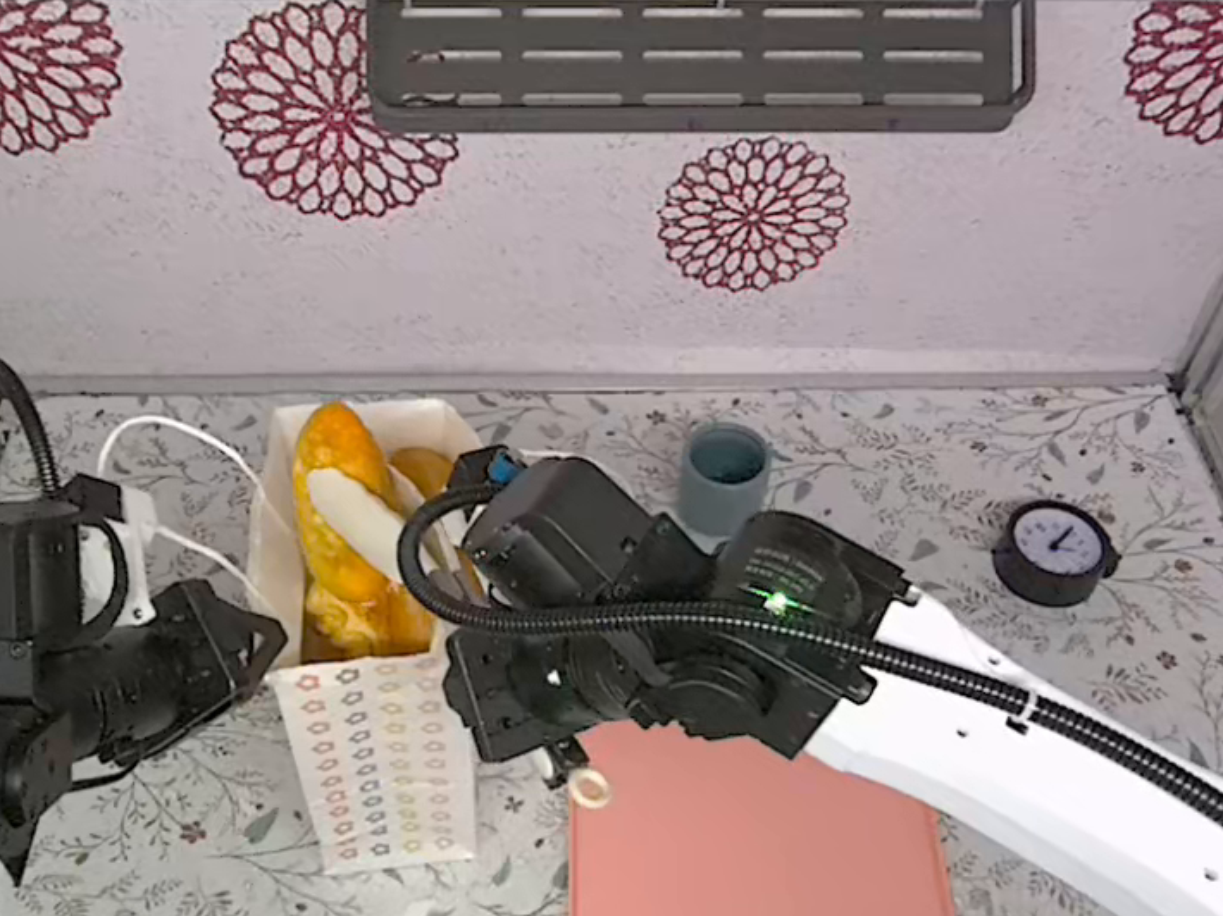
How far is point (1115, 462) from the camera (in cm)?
118.1
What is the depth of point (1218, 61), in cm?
103.5
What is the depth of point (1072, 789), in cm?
45.0
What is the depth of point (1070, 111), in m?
1.070
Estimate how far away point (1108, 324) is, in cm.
123.9
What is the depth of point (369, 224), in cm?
115.0
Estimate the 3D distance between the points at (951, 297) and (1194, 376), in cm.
26.3
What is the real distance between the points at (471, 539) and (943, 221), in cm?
80.1
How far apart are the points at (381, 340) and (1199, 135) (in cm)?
75.0
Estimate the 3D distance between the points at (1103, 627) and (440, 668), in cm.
62.1
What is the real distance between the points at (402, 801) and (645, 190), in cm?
57.7
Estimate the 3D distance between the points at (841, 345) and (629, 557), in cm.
82.7
